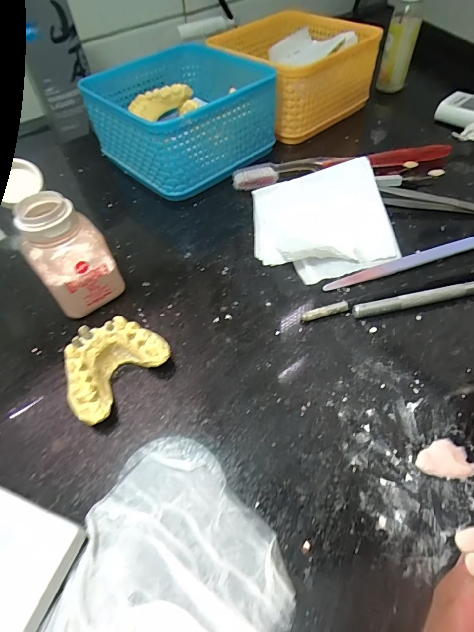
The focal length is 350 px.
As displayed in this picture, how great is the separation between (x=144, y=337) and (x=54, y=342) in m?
0.066

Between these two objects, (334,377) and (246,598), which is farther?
(334,377)

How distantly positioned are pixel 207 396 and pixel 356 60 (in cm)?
34.7

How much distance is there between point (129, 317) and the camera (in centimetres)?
22.5

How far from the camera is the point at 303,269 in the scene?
0.781ft

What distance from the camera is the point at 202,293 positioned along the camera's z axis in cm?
23.2

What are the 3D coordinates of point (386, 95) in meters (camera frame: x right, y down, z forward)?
(0.186, -0.275, 0.439)

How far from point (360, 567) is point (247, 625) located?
4.9cm

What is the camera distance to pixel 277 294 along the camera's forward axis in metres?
0.229

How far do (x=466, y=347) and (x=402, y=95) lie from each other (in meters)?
0.403

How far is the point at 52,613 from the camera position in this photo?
135mm

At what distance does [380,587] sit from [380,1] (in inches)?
34.34

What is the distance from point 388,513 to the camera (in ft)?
0.494

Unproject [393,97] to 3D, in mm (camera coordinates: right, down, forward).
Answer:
(198, -276, 445)

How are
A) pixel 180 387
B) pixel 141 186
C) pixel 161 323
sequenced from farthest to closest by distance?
pixel 141 186
pixel 161 323
pixel 180 387

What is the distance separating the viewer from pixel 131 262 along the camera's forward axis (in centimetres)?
25.3

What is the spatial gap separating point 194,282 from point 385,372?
0.131 meters

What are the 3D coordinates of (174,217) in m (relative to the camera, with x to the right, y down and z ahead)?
(-0.051, -0.079, 0.283)

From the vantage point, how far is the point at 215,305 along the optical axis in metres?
0.225

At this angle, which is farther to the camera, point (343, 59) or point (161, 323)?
point (343, 59)

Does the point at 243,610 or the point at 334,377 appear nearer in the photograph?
the point at 243,610

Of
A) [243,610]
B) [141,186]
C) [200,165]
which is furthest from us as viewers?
[141,186]

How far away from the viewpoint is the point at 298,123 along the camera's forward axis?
324 millimetres
